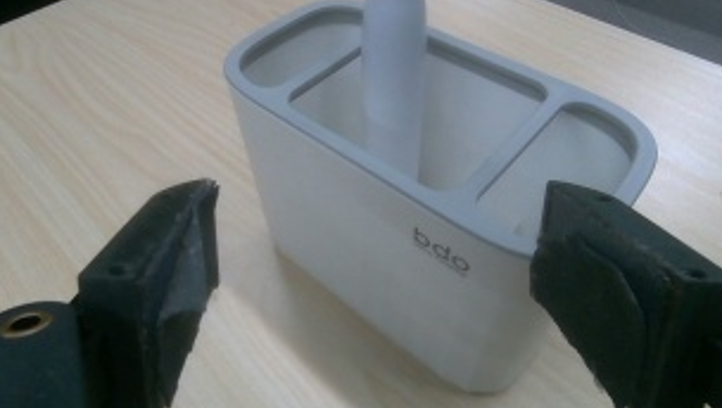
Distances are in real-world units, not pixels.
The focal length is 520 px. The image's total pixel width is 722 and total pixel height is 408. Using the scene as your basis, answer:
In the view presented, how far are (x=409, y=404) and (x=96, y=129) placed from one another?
266 mm

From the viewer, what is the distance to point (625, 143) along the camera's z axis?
6.81 inches

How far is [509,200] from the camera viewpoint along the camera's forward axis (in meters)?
0.189

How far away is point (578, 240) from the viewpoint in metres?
0.089

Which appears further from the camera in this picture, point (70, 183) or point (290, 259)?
point (70, 183)

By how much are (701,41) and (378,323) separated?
6.145 ft

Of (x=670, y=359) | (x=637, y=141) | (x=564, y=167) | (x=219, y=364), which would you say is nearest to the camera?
(x=670, y=359)

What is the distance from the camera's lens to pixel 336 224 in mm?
202

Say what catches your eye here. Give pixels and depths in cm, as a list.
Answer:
- holder [362,214]: 18.2 cm

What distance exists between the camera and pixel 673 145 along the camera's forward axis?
0.330m

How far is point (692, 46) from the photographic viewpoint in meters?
1.652

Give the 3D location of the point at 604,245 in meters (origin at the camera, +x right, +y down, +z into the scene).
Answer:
(0.038, 0.006, 0.083)

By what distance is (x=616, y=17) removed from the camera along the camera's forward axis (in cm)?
175.6

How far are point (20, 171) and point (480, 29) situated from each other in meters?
0.345

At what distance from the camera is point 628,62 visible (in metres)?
0.385

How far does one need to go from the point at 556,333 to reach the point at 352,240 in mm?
114

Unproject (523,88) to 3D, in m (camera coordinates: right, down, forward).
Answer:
(0.060, -0.043, 0.193)

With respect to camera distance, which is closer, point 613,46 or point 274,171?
point 274,171
